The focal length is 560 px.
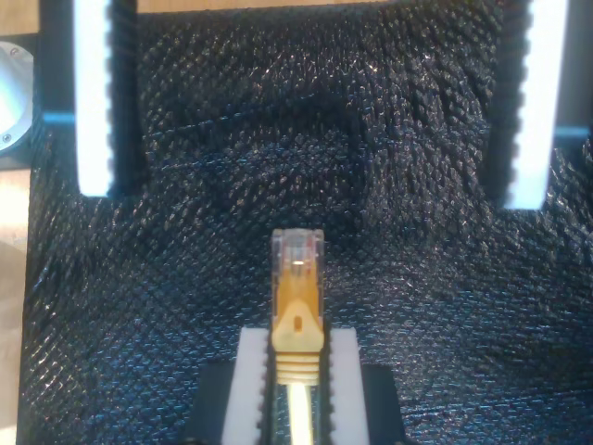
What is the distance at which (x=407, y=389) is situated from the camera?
1.419ft

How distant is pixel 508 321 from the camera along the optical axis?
44.0cm

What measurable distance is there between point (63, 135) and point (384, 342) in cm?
31.8

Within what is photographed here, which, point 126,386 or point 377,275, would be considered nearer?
point 126,386

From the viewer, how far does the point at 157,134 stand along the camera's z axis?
0.477m

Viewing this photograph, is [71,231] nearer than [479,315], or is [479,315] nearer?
[479,315]

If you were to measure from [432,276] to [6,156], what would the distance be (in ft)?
1.441

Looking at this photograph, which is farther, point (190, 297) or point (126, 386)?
point (190, 297)

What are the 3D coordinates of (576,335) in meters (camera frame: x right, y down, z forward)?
(0.209, 0.088, 0.436)

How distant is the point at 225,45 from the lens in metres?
0.488

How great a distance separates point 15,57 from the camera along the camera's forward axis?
58.8cm

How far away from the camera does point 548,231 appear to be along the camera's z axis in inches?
17.76

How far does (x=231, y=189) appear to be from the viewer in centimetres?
46.7

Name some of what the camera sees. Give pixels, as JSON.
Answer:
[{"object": "plug", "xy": [296, 269]}]

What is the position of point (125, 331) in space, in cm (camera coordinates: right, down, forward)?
(-14.3, 8.9, 45.5)

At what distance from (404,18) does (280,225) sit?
0.684 feet

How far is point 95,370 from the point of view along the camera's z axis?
45.2cm

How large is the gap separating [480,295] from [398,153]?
0.131 meters
